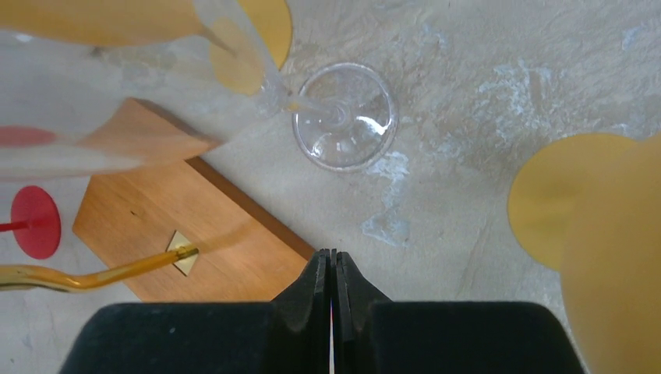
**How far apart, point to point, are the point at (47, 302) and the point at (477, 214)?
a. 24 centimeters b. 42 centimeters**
b

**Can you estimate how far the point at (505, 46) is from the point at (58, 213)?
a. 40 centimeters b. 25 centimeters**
a

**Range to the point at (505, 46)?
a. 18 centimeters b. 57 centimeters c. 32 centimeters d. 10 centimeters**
a

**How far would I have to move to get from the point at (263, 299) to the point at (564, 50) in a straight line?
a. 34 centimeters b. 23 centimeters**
b

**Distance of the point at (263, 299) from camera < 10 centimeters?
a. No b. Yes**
a

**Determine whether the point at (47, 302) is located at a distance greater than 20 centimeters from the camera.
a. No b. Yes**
b

